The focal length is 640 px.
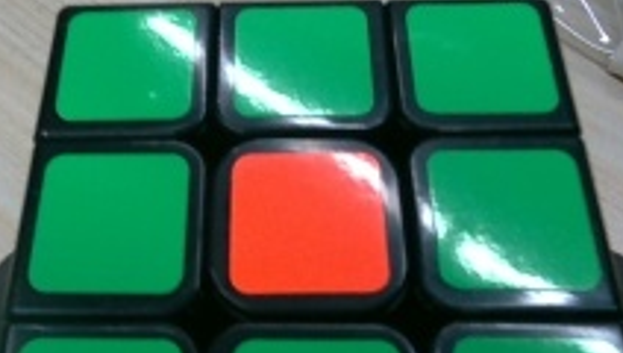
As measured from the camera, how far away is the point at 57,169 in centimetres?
6.0

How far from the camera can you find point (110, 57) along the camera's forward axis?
0.065 meters

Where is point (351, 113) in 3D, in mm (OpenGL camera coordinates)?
(4, 6, -63)

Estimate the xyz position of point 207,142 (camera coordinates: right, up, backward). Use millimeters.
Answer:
(-10, 3, -63)

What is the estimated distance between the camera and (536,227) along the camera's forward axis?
0.189 ft

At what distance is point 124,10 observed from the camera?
68 mm

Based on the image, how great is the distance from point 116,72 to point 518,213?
4.1 centimetres

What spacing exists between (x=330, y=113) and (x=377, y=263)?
0.016 meters

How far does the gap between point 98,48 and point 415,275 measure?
3.9 cm

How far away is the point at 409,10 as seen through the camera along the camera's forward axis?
6.9 centimetres

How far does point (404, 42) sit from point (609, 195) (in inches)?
3.19

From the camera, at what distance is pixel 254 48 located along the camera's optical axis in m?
0.066

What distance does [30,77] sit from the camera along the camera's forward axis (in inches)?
5.35

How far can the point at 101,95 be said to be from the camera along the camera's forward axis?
0.207ft

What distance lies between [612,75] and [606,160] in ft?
0.071

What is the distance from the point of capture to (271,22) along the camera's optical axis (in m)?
0.068

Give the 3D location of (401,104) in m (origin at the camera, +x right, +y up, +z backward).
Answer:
(0.008, 0.007, -0.063)
